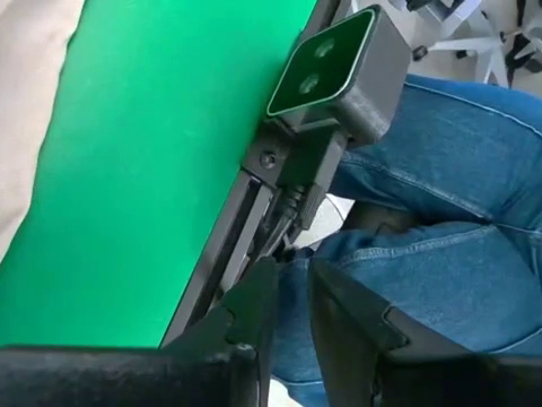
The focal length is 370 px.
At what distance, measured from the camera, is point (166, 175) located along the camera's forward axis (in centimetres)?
14.2

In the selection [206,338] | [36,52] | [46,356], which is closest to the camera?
[46,356]

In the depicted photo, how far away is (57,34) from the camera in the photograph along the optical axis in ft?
0.396

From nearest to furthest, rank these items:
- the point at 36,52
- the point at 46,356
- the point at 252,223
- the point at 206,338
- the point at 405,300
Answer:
the point at 46,356 → the point at 206,338 → the point at 36,52 → the point at 252,223 → the point at 405,300

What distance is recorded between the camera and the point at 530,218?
1.566ft

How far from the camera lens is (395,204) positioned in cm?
47.8

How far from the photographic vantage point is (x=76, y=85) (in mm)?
125

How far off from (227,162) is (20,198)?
7.9cm

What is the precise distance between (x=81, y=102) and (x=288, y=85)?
8.1 cm

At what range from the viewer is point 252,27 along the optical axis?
170 millimetres

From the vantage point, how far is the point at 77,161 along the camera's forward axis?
0.407 ft

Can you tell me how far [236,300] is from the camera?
7.4cm

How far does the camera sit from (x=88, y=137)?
0.415 ft

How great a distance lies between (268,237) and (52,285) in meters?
0.077

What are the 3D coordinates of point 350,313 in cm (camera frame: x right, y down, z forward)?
(1.5, 2.1, 6.9)

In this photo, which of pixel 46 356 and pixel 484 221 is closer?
pixel 46 356

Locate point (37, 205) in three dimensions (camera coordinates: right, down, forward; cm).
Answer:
(-7.8, 0.1, 11.6)

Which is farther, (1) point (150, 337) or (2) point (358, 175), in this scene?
(2) point (358, 175)

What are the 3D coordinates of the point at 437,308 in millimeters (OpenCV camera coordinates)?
(176, 111, 398)

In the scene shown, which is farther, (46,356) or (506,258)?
(506,258)

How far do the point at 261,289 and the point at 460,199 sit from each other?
1.493 ft

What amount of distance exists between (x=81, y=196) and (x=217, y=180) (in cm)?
5.4

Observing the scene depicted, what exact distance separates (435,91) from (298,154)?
0.373 m
